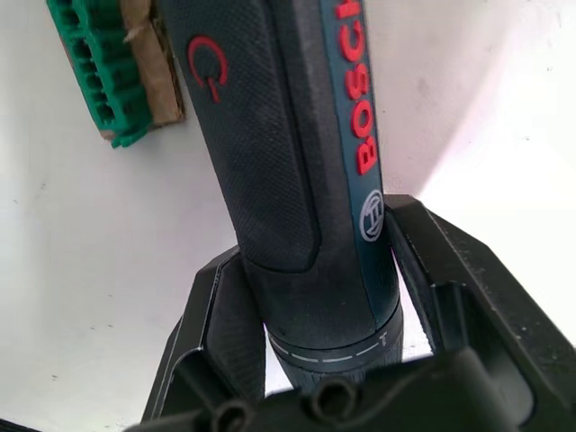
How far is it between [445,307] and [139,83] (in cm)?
9.2

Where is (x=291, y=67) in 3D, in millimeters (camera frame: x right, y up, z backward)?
(0, 23, -57)

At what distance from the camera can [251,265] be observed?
80 millimetres

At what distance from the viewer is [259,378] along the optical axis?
80mm

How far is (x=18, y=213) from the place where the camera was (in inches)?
5.04

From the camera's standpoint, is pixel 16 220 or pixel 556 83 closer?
pixel 556 83

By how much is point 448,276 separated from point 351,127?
3.1 cm

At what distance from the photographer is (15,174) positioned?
4.68 inches

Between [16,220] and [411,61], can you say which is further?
[16,220]

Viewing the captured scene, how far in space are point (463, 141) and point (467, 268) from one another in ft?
0.16

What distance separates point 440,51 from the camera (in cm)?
8.5

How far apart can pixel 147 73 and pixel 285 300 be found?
0.229 feet

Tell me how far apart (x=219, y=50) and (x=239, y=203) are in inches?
1.13

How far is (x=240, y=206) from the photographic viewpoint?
2.84 inches

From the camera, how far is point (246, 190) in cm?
6.9

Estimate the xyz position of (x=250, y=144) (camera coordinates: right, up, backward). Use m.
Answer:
(-0.007, 0.012, -0.063)

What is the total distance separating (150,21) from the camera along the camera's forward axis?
88 millimetres

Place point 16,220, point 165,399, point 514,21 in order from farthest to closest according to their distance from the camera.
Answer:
point 16,220 > point 514,21 > point 165,399

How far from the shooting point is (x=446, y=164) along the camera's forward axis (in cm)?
9.9

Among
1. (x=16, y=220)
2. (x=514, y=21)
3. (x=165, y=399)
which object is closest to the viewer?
(x=165, y=399)

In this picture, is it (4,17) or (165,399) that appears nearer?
(165,399)

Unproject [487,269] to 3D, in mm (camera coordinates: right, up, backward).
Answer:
(34, -10, -61)
